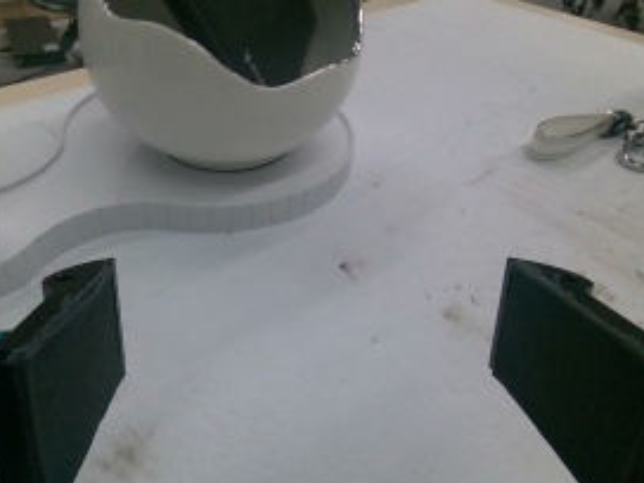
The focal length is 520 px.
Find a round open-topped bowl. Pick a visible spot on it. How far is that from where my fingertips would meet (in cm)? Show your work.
Where the fingertips would meet: pixel (306, 318), depth: about 11.4 cm
Round open-topped bowl: pixel (223, 74), depth: about 20.4 cm
Ahead = object depth - fingertip depth = 20.4 - 11.4 = 9.0 cm
Right of the fingertips: about -2.5 cm
Down from the fingertips: about -9.1 cm
Distance = sqrt(ahead^2 + right^2 + down^2) = sqrt(9.0^2 + (-2.5)^2 + (-9.1)^2) = 13.0 cm
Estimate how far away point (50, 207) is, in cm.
24.0
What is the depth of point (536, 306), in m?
0.093
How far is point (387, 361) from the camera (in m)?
0.201
